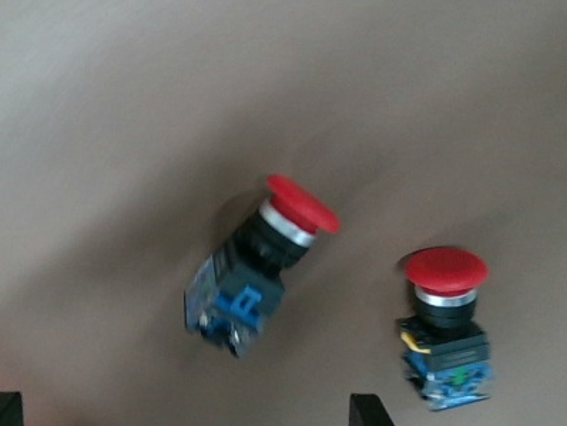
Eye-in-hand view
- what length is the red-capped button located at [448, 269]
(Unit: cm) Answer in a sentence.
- The maximum extent of the red-capped button located at [448, 269] is roughly 4.0 cm.
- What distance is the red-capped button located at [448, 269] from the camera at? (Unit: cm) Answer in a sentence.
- The red-capped button located at [448, 269] has a depth from the camera of 27.1 cm.
